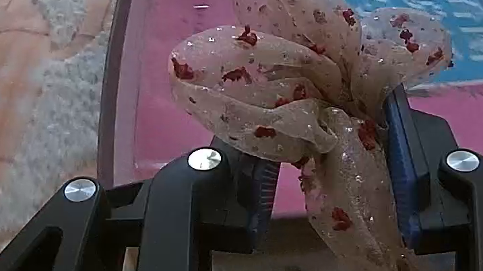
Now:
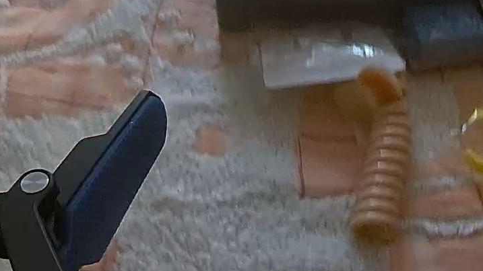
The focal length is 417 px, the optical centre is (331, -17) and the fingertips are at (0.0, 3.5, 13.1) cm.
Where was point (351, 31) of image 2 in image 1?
[299, 261]
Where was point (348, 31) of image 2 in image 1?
[296, 259]
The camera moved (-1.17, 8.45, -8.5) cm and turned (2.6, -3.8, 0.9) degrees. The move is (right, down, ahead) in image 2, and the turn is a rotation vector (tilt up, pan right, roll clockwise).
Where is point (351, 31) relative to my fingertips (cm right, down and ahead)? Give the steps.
Match in image 1: (299, 261)
Lens distortion: too large to triangulate
Depth ≈ 20.8 cm
Right of the camera = (x - centre x) * depth / focal length = (351 - 331) * 20.8 / 417 = 1.0 cm
Down from the camera = (y - centre y) * depth / focal length = (31 - (-17)) * 20.8 / 417 = 2.4 cm
Offset = (right, down, depth) - fingertips = (1.0, 2.4, 20.8) - (0.0, 3.5, 13.1) = (1.0, -1.1, 7.7) cm
Would the fingertips close on that exact spot? no
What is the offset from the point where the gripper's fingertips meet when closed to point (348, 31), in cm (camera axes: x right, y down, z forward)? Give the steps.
Match in image 1: (296, 259)
Lens distortion: too large to triangulate
Depth ≈ 20.9 cm
Right of the camera = (x - centre x) * depth / focal length = (348 - 331) * 20.9 / 417 = 0.9 cm
Down from the camera = (y - centre y) * depth / focal length = (31 - (-17)) * 20.9 / 417 = 2.4 cm
Offset = (right, down, depth) - fingertips = (0.9, 2.4, 20.9) - (0.0, 3.5, 13.1) = (0.9, -1.1, 7.8) cm
Would the fingertips close on that exact spot? no
